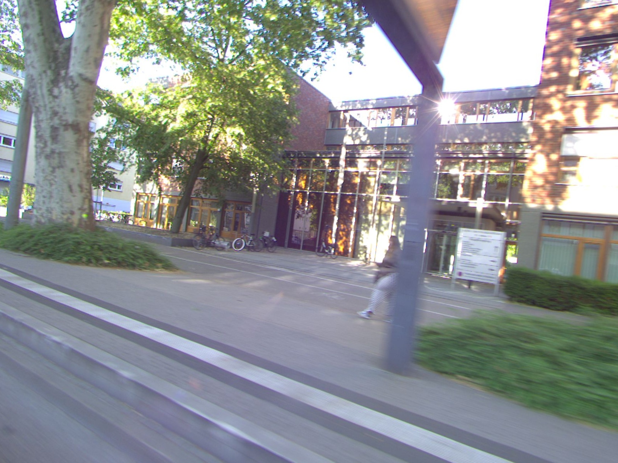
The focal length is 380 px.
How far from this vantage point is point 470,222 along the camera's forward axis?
65.1 feet

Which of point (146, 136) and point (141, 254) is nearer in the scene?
point (141, 254)

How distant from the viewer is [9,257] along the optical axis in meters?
8.06

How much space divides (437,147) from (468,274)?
11346 mm

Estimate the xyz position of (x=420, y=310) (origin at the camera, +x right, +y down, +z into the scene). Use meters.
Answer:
(1.07, 0.72, 3.58)

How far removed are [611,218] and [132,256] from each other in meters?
14.7

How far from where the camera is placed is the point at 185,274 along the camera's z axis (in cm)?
1016

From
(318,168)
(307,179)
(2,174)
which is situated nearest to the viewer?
(318,168)

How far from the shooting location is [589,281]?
11.5m

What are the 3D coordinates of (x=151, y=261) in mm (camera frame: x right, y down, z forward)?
(-3986, 736, 9901)

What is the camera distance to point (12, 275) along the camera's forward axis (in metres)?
6.16

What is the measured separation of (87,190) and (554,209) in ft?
47.8

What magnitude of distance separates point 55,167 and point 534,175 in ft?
48.6

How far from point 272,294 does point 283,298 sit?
0.56 meters

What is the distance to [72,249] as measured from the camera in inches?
338

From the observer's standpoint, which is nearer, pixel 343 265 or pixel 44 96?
pixel 44 96

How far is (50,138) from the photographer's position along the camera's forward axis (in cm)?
895

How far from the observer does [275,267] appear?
15170mm

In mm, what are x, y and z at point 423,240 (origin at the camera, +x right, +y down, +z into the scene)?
(1093, 78, 3572)

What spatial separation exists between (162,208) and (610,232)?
107ft

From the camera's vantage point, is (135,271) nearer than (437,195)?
No

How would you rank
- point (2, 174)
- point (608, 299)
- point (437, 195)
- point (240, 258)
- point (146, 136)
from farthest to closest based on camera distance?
point (2, 174) > point (146, 136) > point (240, 258) > point (608, 299) > point (437, 195)

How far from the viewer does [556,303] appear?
1146 centimetres
